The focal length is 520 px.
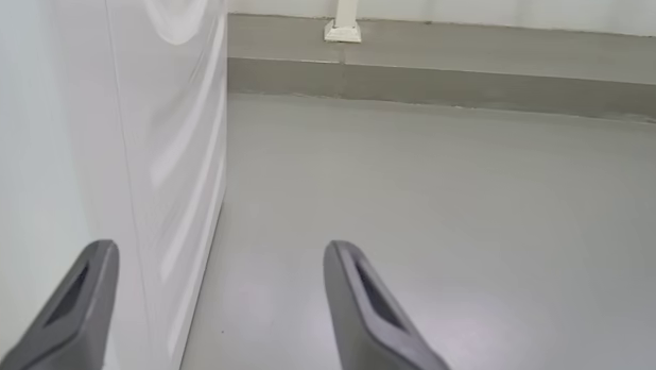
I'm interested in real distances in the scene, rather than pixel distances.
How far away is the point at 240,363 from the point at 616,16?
3.849 ft

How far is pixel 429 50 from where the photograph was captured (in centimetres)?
116.6

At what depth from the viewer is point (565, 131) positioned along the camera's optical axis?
1.09 meters

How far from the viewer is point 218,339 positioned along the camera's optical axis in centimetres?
58.2

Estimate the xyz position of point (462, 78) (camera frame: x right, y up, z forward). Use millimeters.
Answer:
(249, 205, 1108)

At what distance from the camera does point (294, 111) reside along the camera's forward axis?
3.498ft

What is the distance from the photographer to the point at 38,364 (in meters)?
0.07

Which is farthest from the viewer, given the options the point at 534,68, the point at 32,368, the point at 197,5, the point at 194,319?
the point at 534,68

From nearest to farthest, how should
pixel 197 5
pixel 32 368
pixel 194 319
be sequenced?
pixel 32 368 < pixel 197 5 < pixel 194 319

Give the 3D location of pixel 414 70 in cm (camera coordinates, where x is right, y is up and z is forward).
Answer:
(15.9, 22.2, 109.8)

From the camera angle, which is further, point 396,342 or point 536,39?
point 536,39

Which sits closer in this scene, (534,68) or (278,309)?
(278,309)

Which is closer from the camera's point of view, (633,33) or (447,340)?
(447,340)

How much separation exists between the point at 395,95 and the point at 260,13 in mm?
385

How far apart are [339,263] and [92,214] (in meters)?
0.18

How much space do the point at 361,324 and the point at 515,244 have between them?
756 mm

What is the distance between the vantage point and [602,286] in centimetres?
74.8

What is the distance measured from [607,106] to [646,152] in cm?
12.8

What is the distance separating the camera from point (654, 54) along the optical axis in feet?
4.10

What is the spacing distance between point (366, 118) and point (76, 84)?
2.886ft

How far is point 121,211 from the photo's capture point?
0.28 m

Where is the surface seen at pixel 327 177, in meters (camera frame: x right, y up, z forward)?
(-0.006, 0.013, 0.888)

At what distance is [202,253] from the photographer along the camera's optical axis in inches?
24.18
